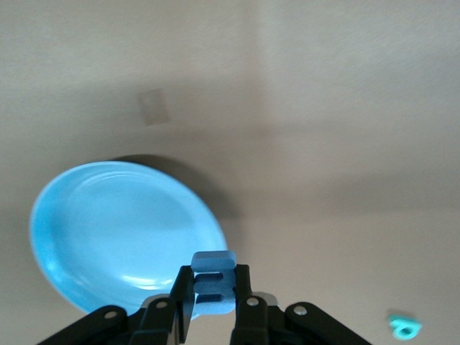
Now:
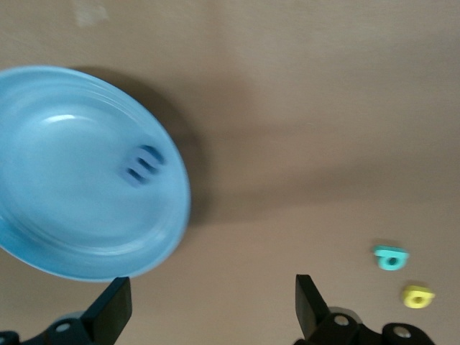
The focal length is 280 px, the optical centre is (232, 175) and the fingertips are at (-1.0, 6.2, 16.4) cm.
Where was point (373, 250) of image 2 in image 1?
[389, 319]
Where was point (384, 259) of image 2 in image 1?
[398, 328]
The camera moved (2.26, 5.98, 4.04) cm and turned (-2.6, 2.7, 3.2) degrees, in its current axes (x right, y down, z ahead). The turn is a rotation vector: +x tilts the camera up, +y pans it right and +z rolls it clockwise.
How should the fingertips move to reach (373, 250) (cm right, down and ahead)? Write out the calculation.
Same point in image 1: (389, 319)
Lens distortion: small
With the camera's turn undone = (389, 319) rotated by (2.6, -2.7, -3.2) degrees = (376, 292)
Disparity in y = 292 - 250 = 42 px
Pixels from centre = 292 - 175 = 117 px
Depth = (focal length × move down - pixels from centre × move ahead) / disparity = (280 × 5.98 - 117 × 4.04) / 42 = (1674.4 - 472.68) / 42 = 1201.72 / 42 = 28.6 cm
Right of the camera ≈ 14.6 cm
Down from the camera ≈ 7.7 cm
From the fingertips = (right, down, depth) - fingertips = (14.6, 7.7, 28.6) - (-1.0, 6.2, 16.4) = (15.6, 1.5, 12.2) cm
Would the fingertips close on that exact spot? no
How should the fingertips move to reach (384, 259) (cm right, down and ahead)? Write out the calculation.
Same point in image 1: (398, 328)
Lens distortion: small
With the camera's turn undone = (398, 328) rotated by (2.6, -2.7, -3.2) degrees = (385, 300)
Disparity in y = 300 - 259 = 41 px
Pixels from centre = 300 - 175 = 125 px
Depth = (focal length × move down - pixels from centre × move ahead) / disparity = (280 × 5.98 - 125 × 4.04) / 41 = (1674.4 - 505) / 41 = 1169.4 / 41 = 28.5 cm
Right of the camera ≈ 15.6 cm
Down from the camera ≈ 8.7 cm
From the fingertips = (right, down, depth) - fingertips = (15.6, 8.7, 28.5) - (-1.0, 6.2, 16.4) = (16.6, 2.5, 12.1) cm
Would the fingertips close on that exact spot? no
